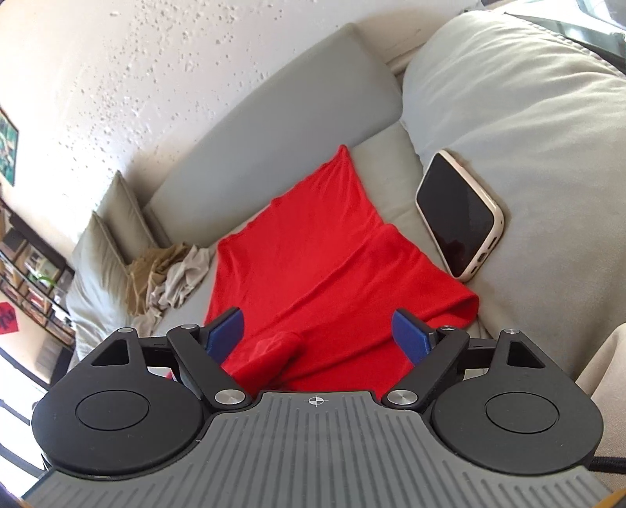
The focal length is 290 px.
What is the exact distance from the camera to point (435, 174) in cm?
32.7

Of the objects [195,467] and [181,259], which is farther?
[181,259]

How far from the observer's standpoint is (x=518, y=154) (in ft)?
0.69

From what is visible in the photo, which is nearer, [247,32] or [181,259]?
[247,32]

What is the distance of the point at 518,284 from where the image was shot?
0.603ft

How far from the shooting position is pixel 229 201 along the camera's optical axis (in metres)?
0.79

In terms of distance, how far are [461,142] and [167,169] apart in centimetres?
97.0

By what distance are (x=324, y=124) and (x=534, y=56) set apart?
470mm

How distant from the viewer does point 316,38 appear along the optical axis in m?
0.61

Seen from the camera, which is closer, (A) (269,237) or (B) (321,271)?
(B) (321,271)

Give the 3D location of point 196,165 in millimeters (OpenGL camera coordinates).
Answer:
(-364, 243, -785)

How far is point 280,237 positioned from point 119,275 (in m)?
0.71

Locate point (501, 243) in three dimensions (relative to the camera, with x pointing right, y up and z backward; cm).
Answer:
(15.2, 0.4, -21.3)

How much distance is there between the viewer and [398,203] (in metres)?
0.39

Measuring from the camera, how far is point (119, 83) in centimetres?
68.4

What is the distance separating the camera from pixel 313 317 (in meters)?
0.32

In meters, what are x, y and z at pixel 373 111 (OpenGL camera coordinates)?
(0.114, 0.291, -0.571)

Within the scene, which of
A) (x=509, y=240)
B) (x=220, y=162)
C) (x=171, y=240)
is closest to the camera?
(x=509, y=240)

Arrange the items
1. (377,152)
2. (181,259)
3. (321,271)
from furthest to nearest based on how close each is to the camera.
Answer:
(181,259), (377,152), (321,271)

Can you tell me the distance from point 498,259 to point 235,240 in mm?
587

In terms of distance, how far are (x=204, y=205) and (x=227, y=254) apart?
10.57 inches

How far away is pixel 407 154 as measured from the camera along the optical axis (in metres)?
0.47

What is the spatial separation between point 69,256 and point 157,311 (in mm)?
1367
